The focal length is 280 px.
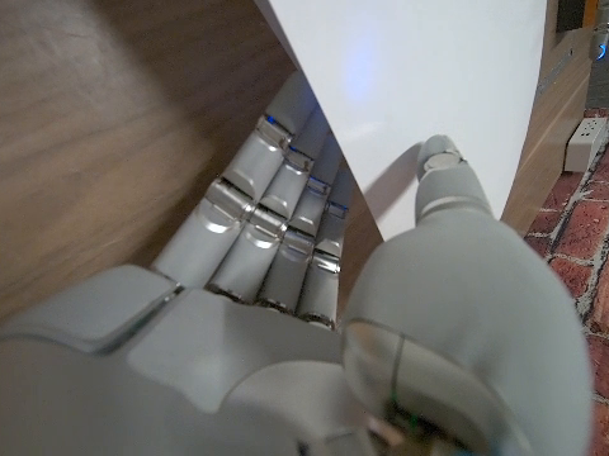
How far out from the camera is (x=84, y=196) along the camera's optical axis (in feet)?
0.40

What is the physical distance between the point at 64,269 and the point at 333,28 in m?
0.14

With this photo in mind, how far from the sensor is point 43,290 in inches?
4.63

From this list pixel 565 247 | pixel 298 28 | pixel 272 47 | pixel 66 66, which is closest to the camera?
pixel 298 28

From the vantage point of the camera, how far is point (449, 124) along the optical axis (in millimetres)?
149

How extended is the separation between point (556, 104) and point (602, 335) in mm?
401

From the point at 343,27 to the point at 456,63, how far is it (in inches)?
3.00

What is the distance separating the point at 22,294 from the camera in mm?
114

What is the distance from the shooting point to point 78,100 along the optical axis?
0.12 metres

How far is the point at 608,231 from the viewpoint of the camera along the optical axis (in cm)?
51.6

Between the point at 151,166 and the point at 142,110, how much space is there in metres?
0.02

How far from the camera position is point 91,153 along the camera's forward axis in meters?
0.12

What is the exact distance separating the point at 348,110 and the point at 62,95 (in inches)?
4.30

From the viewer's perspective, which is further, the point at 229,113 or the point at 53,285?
the point at 229,113

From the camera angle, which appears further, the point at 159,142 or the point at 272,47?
the point at 272,47

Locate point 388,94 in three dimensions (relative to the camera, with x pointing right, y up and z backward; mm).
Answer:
(35, 50, -116)

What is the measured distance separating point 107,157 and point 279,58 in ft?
0.34

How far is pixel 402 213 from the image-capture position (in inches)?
5.49

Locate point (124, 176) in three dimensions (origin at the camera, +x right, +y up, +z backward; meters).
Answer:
(-0.080, 0.021, -0.129)

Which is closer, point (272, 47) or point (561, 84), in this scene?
point (272, 47)

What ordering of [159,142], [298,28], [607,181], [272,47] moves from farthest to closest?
[607,181]
[272,47]
[159,142]
[298,28]

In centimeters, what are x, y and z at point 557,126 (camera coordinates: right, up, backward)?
(52.7, 19.5, -58.1)

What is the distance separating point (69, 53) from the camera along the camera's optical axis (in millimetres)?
111
